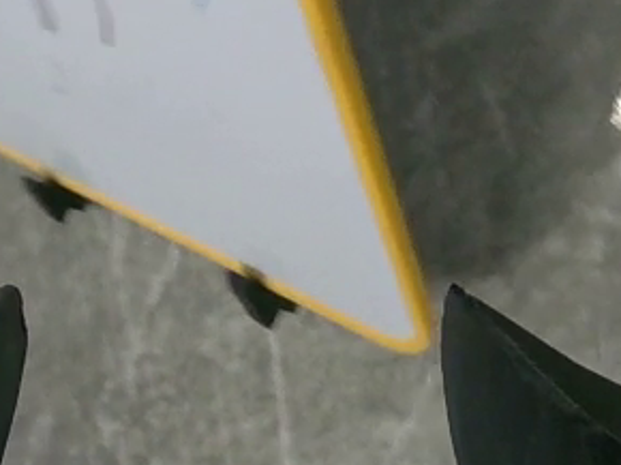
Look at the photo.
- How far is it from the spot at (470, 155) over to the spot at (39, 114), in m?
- About 0.186 metres.
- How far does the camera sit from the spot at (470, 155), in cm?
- That's 30.1 centimetres.
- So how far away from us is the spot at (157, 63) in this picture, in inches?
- It's roughly 9.8 inches from the lens.
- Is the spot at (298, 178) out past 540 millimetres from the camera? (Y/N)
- N.
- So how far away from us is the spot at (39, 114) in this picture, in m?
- About 0.360 metres.
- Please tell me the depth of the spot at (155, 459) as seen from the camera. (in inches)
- Its depth is about 18.1 inches.
